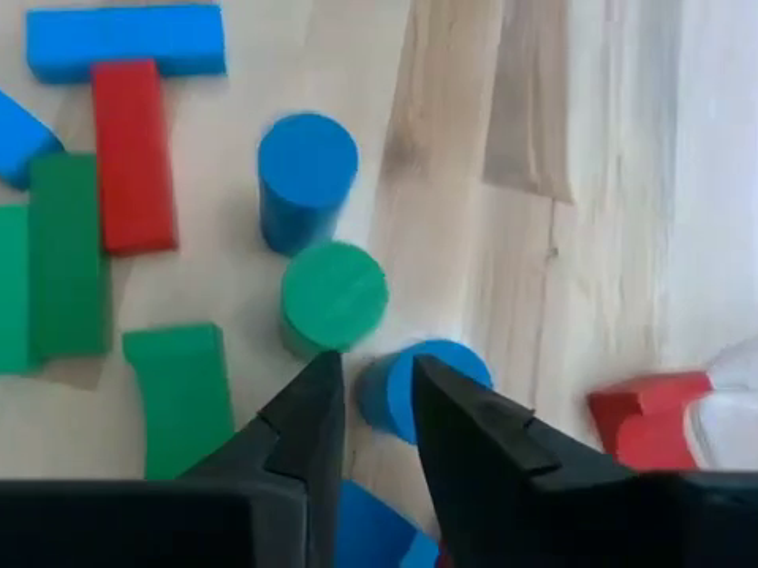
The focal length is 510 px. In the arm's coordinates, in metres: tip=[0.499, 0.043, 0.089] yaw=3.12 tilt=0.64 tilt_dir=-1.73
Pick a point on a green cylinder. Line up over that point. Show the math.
Green cylinder: pixel (336, 296)
Going straight down, the gripper lands at: (341, 397)
Offset right in the image: about -0.009 m
Offset up in the image: about 0.024 m
Image right, in the arm's axes = (cos(yaw), sin(yaw)) = (cos(3.12), sin(3.12)) = (-1.000, 0.022)
Image up, in the arm's axes = (-sin(yaw), cos(yaw)) = (-0.022, -1.000)
Move = offset right * image right + offset up * image up = -0.009 * (-1.000, 0.022) + 0.024 * (-0.022, -1.000) = (0.008, -0.024) m
New position = tip + move = (0.499, 0.043) + (0.008, -0.024) = (0.507, 0.019) m
Length of the move = sqrt(0.008^2 + (-0.024)^2) = 0.025 m
Lined up to begin with (within 0.02 m)? 0.025 >= 0.02, so no
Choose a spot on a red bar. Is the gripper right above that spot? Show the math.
Red bar: pixel (135, 149)
Going straight down, the gripper lands at: (341, 397)
Offset right in the image: about -0.081 m
Offset up in the image: about 0.088 m
Image right, in the arm's axes = (cos(yaw), sin(yaw)) = (cos(3.12), sin(3.12)) = (-1.000, 0.022)
Image up, in the arm's axes = (-sin(yaw), cos(yaw)) = (-0.022, -1.000)
Move = offset right * image right + offset up * image up = -0.081 * (-1.000, 0.022) + 0.088 * (-0.022, -1.000) = (0.079, -0.090) m
New position = tip + move = (0.499, 0.043) + (0.079, -0.090) = (0.578, -0.047) m
Length of the move = sqrt(0.079^2 + (-0.090)^2) = 0.120 m
Lined up (within 0.02 m)? 0.120 >= 0.02, so no
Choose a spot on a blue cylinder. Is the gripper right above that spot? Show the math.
Blue cylinder: pixel (307, 165)
Going straight down, the gripper lands at: (341, 397)
Offset right in the image: about -0.017 m
Offset up in the image: about 0.062 m
Image right, in the arm's axes = (cos(yaw), sin(yaw)) = (cos(3.12), sin(3.12)) = (-1.000, 0.022)
Image up, in the arm's axes = (-sin(yaw), cos(yaw)) = (-0.022, -1.000)
Move = offset right * image right + offset up * image up = -0.017 * (-1.000, 0.022) + 0.062 * (-0.022, -1.000) = (0.016, -0.062) m
New position = tip + move = (0.499, 0.043) + (0.016, -0.062) = (0.515, -0.019) m
Length of the move = sqrt(0.016^2 + (-0.062)^2) = 0.064 m
Lined up (within 0.02 m)? 0.064 >= 0.02, so no
